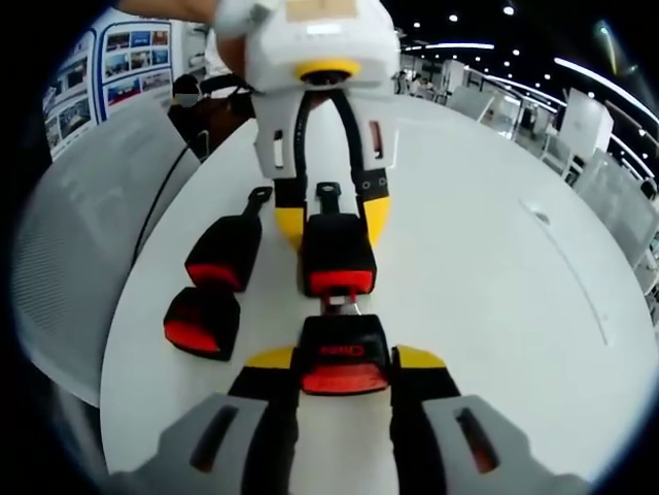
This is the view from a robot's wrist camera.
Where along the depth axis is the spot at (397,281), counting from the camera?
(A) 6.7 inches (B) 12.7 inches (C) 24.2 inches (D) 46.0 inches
(A)
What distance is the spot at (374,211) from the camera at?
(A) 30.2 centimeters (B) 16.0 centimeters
(B)
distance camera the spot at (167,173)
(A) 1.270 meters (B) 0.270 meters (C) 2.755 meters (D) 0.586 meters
(B)
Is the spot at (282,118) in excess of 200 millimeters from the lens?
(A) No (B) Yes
(A)
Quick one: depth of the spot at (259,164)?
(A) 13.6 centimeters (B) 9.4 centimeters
(A)
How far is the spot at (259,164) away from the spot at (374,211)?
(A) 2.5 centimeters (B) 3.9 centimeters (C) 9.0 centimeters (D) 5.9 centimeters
(C)
